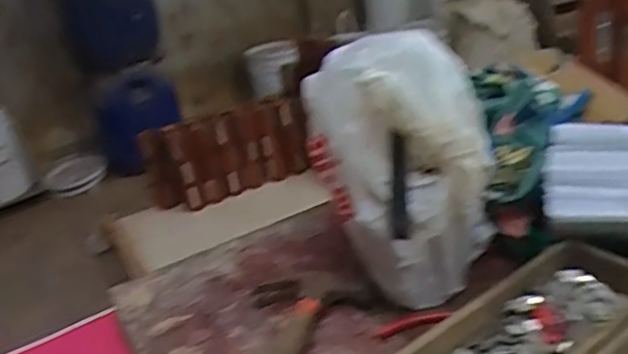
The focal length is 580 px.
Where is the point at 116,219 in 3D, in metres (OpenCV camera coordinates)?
(-0.777, 0.166, 2.287)

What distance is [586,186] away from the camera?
587 mm

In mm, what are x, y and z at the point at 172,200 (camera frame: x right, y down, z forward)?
(-564, 95, 2332)

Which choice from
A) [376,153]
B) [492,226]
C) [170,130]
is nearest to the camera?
[376,153]

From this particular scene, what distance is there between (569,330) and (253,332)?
0.317 m

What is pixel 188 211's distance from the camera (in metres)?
2.262

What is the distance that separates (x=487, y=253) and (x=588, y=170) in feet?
0.477

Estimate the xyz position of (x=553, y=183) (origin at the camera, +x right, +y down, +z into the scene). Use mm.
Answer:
(245, 6, 595)

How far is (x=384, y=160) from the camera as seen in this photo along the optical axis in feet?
1.736

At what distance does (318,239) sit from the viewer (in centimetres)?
78.8

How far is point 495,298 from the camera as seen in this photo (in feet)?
1.699

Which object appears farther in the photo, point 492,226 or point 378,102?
point 492,226

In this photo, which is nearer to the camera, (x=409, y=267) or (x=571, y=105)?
(x=409, y=267)

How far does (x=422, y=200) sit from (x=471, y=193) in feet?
0.168

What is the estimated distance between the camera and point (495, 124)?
0.629 m

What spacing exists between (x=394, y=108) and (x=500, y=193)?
0.209m

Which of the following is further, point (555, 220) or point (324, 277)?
point (324, 277)

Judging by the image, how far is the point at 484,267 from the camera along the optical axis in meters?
0.673

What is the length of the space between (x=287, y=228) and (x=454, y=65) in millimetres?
374

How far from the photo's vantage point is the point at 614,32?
0.893 metres

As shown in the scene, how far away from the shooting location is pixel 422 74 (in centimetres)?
50.9

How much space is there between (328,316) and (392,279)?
93mm

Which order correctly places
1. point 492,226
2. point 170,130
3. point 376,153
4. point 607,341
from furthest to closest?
1. point 170,130
2. point 492,226
3. point 376,153
4. point 607,341
